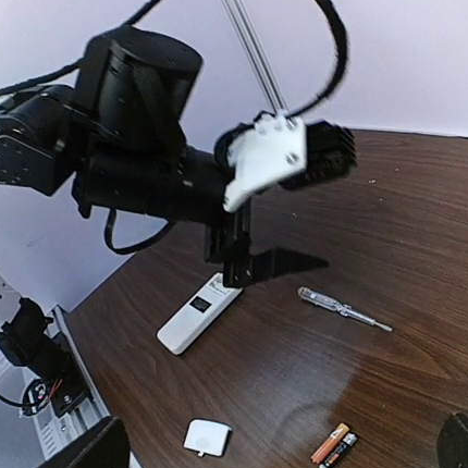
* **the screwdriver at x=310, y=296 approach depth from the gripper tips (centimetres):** 32.1
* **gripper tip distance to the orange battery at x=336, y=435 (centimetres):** 24.2
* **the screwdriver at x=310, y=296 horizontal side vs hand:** right
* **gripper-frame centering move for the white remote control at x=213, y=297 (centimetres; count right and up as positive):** [-9.0, -17.5]
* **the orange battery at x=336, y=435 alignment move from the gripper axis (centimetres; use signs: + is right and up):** [5.0, -18.9]
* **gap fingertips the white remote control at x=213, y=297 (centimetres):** 41.1
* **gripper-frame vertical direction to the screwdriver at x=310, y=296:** down
